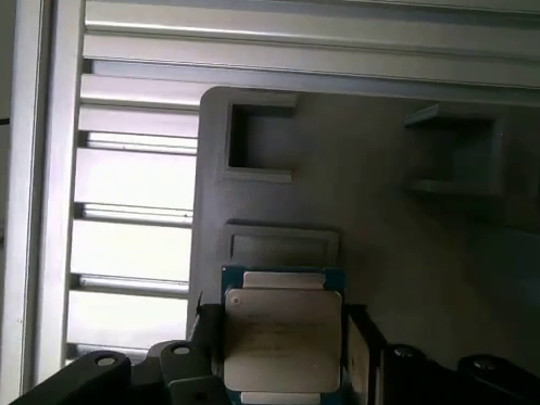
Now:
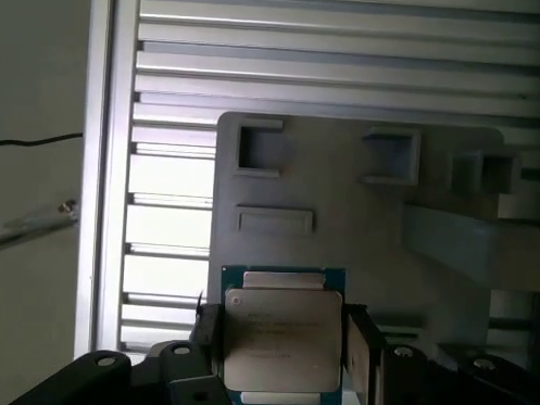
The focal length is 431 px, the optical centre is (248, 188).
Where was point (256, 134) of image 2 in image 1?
[255, 118]
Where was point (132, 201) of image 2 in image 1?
[80, 214]
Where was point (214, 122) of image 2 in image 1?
[196, 102]
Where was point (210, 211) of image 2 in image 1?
[189, 227]
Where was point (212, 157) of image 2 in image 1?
[193, 153]
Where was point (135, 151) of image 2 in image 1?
[85, 143]
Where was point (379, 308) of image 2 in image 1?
hidden
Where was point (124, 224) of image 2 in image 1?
[69, 245]
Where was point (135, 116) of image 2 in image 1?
[84, 94]
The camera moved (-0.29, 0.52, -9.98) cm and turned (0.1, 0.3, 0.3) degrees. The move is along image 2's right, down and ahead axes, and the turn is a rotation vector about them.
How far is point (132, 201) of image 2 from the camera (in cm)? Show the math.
In image 1: (80, 214)
Lens distortion: small
Without the rotation = (80, 214) rotated by (-0.1, -0.3, -0.3) degrees = (78, 216)
Shift in x = 78 − 132 = -54 px
Pixels from centre = 78 − 248 = -170 px
Depth = (focal length × move right − pixels from centre × move ahead) / shift = (431 × (-0.29) − (-170) × (-9.98)) / (-54) = (-124.99 − 1696.6) / (-54) = -1821.59 / (-54) = 33.7 cm
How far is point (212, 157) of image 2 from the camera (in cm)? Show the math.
In image 1: (193, 153)
Lens distortion: small
Without the rotation = (193, 153) rotated by (-0.1, -0.3, -0.3) degrees = (191, 154)
Shift in x = 191 − 212 = -21 px
Pixels from centre = 191 − 248 = -57 px
Depth = (focal length × move right − pixels from centre × move ahead) / shift = (431 × (-0.29) − (-57) × (-9.98)) / (-21) = (-124.99 − 568.86) / (-21) = -693.85 / (-21) = 33.0 cm
